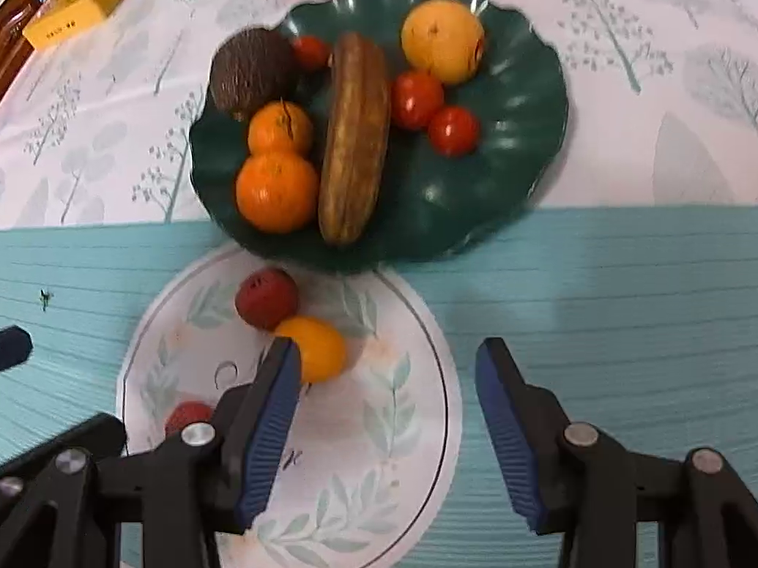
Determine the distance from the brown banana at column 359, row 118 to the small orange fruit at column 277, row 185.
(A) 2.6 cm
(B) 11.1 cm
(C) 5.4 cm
C

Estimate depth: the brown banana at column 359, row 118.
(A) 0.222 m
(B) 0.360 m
A

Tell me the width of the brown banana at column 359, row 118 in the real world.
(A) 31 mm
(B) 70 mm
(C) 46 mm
A

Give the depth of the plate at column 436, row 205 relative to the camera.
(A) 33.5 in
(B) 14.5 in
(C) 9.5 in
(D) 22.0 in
C

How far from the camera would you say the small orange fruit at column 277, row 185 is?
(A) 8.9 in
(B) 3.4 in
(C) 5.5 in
A

